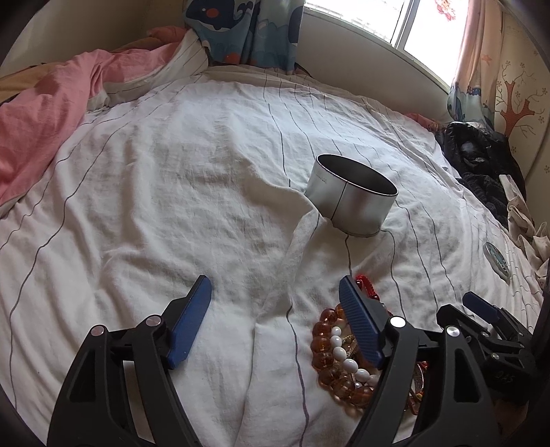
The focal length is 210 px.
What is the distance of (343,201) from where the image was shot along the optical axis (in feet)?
0.61

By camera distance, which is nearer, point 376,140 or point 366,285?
point 366,285

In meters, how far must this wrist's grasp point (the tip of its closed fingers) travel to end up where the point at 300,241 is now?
0.03

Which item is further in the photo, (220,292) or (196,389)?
(220,292)

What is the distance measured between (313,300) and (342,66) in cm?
114.3

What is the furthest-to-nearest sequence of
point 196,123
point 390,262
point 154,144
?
point 196,123 → point 154,144 → point 390,262

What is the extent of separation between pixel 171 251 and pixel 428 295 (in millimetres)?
231

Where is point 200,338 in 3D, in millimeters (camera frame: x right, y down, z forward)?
(-36, 57, 90)

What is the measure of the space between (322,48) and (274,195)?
3.454 ft

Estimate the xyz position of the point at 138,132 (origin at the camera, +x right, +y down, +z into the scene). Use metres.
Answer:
(-0.167, -0.113, 0.205)

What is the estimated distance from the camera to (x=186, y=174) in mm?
182

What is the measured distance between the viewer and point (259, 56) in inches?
27.29

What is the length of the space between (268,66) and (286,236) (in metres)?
0.90

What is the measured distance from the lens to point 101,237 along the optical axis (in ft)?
0.39

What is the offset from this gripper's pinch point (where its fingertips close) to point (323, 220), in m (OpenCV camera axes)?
(0.041, -0.038, 0.040)

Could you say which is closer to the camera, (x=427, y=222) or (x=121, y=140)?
(x=121, y=140)

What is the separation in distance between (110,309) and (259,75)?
2.692 ft

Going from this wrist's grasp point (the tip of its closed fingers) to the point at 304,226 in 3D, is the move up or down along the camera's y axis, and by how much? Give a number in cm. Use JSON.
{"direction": "up", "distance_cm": 3.3}

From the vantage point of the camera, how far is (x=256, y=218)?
167mm

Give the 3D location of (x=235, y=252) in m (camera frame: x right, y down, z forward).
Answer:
(-0.026, 0.019, 0.143)

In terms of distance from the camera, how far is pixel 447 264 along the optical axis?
205 mm

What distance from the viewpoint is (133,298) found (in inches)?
3.71

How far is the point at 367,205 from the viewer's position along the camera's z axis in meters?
0.18

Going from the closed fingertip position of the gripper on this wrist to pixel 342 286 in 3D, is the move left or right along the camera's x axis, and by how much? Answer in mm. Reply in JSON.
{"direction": "right", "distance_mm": 39}

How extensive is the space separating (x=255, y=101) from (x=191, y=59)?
0.34 metres

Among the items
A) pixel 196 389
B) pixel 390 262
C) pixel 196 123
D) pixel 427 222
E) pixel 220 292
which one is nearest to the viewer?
pixel 196 389

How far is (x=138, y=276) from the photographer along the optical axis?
0.347 ft
